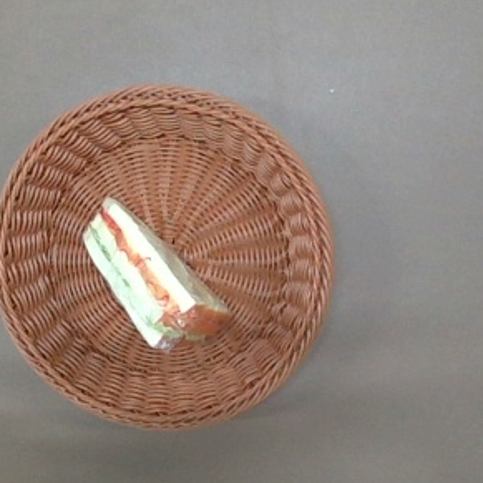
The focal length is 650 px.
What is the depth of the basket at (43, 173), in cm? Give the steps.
Actual size ~ 29.1 cm
Edge pixels: (28, 150), (296, 364)
Apparent size = sqrt((296 - 28)**2 + (364 - 150)**2) = 343 px
Depth = focal length * actual size / apparent size = 650 * 29.1 / 343 = 55.1 cm
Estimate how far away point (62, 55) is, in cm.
56.8
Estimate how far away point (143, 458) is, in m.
0.64
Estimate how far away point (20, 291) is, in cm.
56.9
